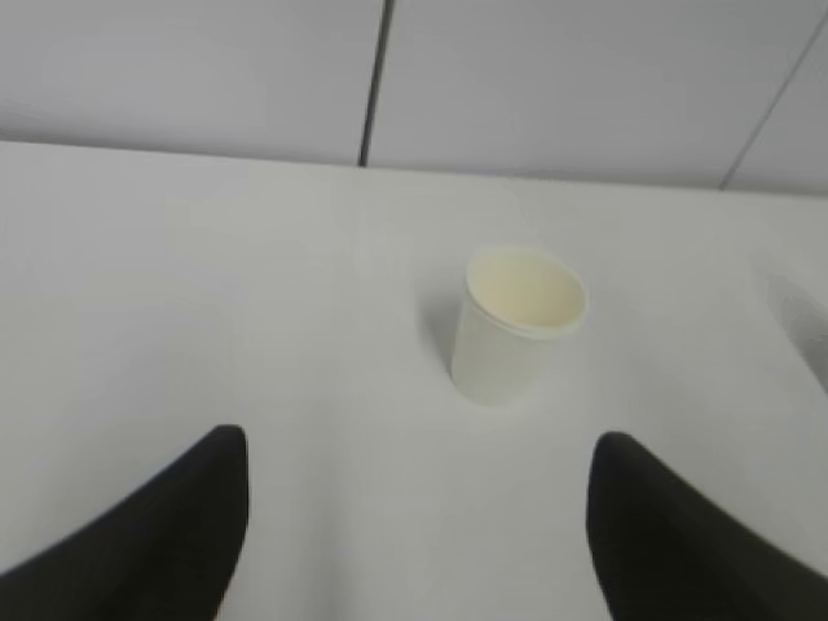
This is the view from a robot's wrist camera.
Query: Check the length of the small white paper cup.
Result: 3.8 inches
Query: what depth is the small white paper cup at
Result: 16.1 inches
